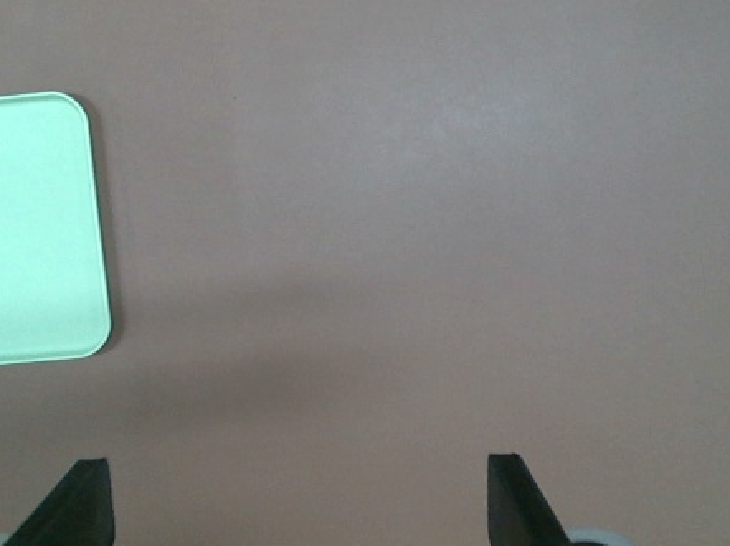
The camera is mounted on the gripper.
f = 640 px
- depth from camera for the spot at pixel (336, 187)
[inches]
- 24.6 in
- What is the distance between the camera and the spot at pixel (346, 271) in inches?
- 25.1 in
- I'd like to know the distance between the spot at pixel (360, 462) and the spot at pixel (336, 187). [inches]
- 11.1 in
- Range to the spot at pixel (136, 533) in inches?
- 26.4 in
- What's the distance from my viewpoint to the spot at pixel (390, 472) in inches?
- 26.2 in
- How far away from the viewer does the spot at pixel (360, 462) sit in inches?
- 26.1 in
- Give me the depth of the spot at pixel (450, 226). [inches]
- 24.9 in
